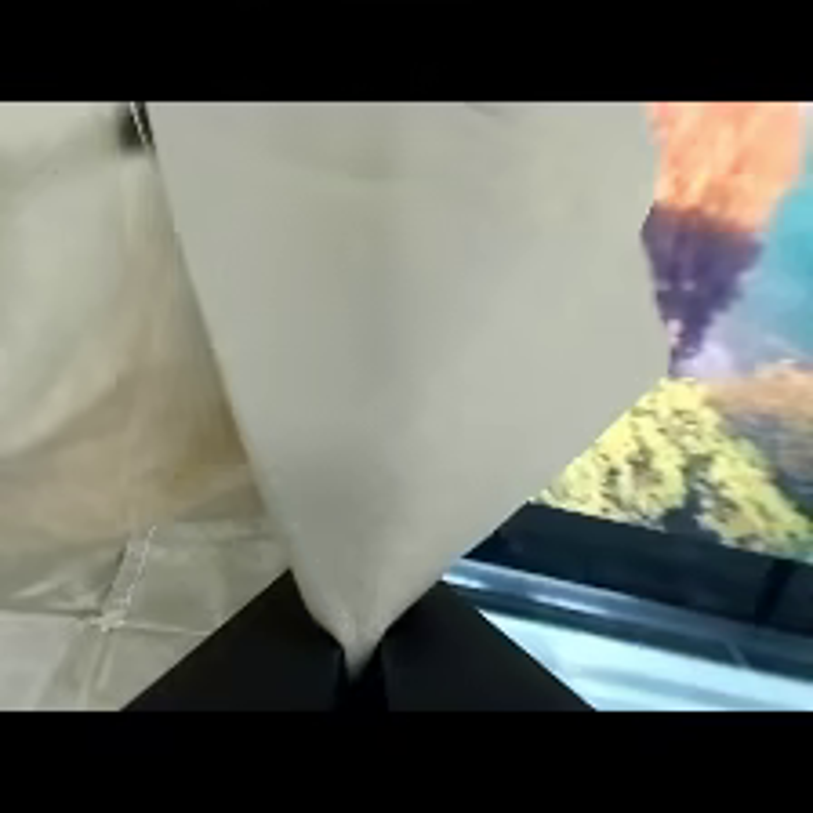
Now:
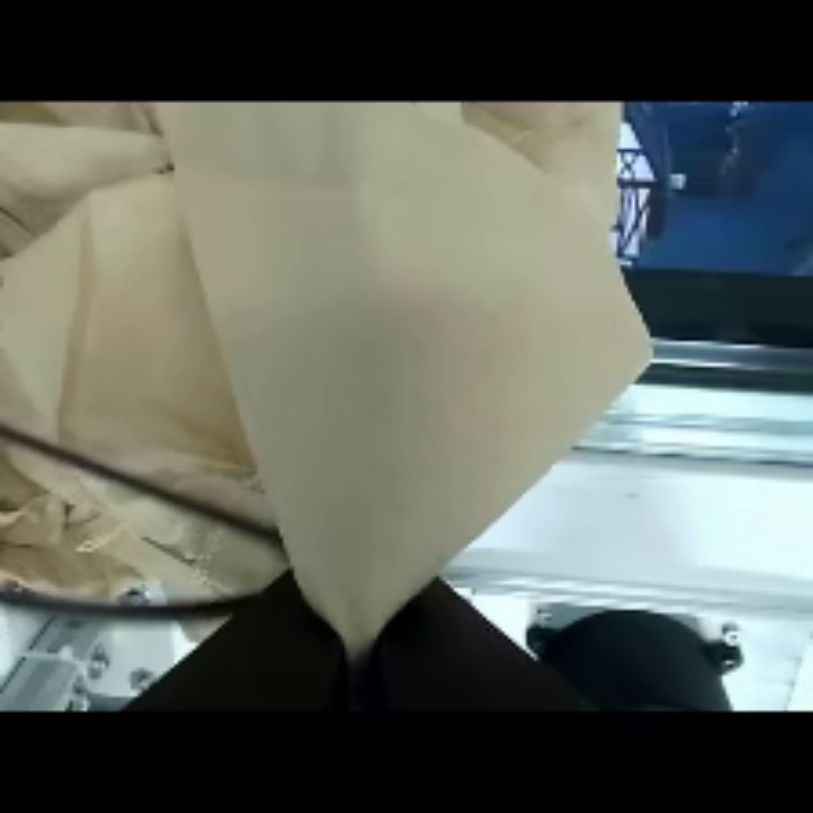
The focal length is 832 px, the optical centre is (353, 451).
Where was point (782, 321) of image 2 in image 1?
[776, 598]
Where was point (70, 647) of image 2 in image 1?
out of view
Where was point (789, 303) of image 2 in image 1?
[786, 580]
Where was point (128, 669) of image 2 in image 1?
out of view
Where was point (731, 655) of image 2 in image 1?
out of view
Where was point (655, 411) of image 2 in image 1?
[633, 672]
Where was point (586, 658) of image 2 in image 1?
out of view
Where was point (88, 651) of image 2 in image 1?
out of view
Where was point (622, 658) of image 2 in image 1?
out of view
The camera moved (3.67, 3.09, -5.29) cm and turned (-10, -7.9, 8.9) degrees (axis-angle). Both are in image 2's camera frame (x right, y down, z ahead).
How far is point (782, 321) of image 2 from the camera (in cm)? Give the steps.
In image 1: (776, 598)
Lens distortion: small
Corrected for the turn = (776, 598) rotated by (10, 7.9, -8.9) degrees = (935, 377)
Disparity in x = 935 - 782 = 153 px
Pixels from centre = 935 - 353 = 582 px
Depth = (focal length * move right - pixels from centre * move ahead) / disparity = (832 * 3.67 - 582 * (-5.29)) / 153 = (3053.44 - (-3078.78)) / 153 = 6132.22 / 153 = 40.1 cm
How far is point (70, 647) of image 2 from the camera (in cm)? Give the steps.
In image 1: out of view, so can't triangulate
Depth ~ 50.1 cm
